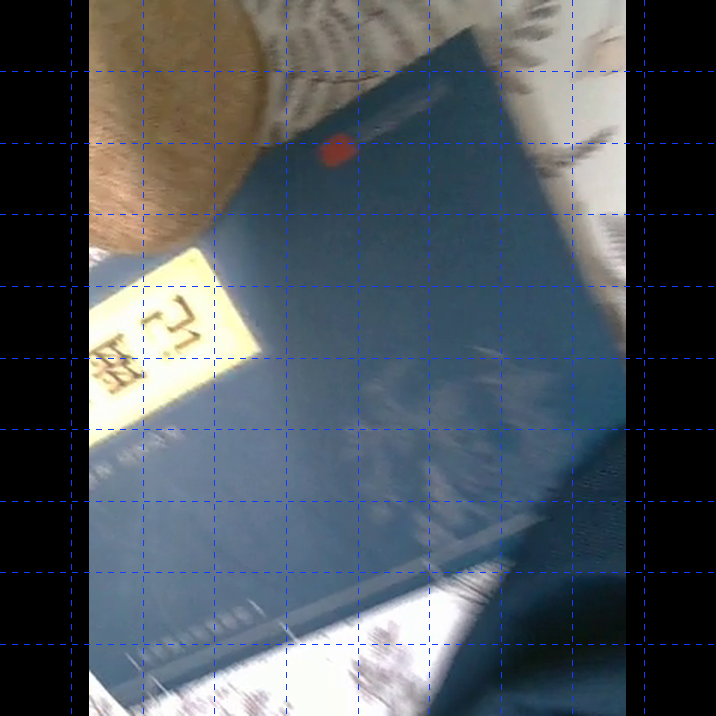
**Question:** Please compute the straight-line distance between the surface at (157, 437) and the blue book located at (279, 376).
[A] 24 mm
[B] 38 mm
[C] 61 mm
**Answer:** B

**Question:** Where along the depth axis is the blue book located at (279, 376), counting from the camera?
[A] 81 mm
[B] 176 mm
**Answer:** B

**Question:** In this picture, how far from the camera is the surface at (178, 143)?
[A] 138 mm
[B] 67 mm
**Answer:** A

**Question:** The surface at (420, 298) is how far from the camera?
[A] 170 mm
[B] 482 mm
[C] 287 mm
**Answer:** A

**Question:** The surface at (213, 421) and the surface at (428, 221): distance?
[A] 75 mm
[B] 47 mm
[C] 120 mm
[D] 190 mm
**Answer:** A

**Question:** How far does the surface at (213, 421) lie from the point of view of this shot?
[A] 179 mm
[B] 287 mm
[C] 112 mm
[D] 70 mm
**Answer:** A

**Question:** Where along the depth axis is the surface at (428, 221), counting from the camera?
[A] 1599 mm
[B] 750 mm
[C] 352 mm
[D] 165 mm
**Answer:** D

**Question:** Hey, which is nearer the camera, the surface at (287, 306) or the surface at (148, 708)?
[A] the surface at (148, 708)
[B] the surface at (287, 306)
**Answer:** B

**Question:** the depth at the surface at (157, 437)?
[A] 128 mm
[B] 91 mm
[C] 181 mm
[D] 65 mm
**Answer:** C

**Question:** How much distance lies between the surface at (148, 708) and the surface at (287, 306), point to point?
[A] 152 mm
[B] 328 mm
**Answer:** A

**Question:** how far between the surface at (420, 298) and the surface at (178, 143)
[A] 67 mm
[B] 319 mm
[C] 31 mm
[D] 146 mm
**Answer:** A

